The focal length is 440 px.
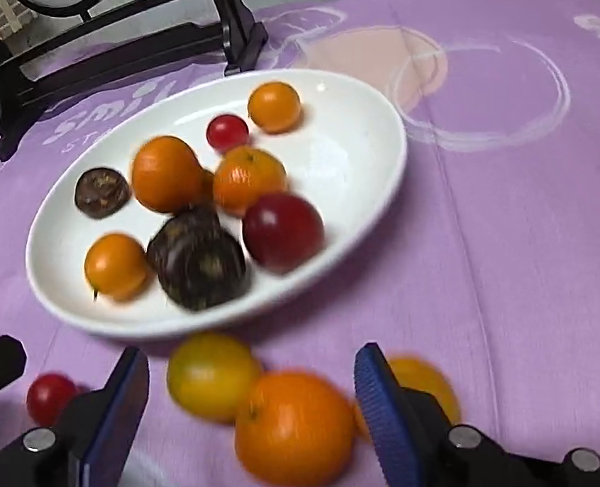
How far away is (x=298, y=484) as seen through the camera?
134 mm

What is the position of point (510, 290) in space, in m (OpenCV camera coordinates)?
(0.099, 0.022, 0.186)

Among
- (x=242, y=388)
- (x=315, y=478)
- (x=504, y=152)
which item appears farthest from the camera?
(x=504, y=152)

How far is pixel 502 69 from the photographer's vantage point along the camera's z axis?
299 millimetres

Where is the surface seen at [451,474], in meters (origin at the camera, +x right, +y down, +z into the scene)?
(0.030, 0.044, 0.072)

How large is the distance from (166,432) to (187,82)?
1.201ft

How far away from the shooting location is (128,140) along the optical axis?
1.121ft

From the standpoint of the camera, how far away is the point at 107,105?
0.453m

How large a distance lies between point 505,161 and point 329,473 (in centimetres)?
19.9

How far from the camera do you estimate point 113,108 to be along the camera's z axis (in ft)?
1.455

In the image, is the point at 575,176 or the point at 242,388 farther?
the point at 575,176

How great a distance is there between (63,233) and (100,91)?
298mm

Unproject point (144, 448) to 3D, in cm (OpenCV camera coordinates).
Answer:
(-6.9, 9.4, 17.4)

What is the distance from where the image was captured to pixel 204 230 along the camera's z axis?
0.648ft

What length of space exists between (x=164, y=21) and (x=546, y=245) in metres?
1.089

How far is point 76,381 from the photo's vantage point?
207 mm

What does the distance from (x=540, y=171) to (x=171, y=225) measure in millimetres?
213

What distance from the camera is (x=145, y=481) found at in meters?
0.162

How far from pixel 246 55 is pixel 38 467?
0.424 meters

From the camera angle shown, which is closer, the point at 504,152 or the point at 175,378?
the point at 175,378

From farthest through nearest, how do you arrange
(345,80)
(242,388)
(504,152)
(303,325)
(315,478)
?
(345,80)
(504,152)
(303,325)
(242,388)
(315,478)

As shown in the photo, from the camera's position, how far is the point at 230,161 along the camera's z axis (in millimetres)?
246
